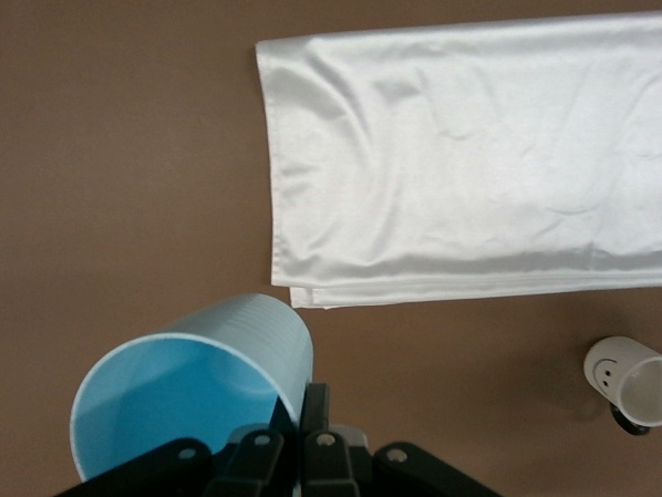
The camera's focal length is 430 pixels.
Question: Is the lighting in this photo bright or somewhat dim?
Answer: Somewhat dim

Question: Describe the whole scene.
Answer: A black gripper reaches in from the bottom edge, next to a light blue cup that is tipped so its open end shows. A folded, shiny white cloth lies on a plain brown surface at the upper right. A small white cup with a simple face on it is at the lower right.

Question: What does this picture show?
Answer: It shows a black gripper at a light blue cup, with a folded white cloth and a small white cup on a brown surface.

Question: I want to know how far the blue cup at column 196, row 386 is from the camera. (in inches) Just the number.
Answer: 7.4

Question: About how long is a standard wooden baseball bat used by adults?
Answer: About 85 cm (33 to 34 inches)

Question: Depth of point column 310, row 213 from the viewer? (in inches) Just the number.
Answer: 22.7

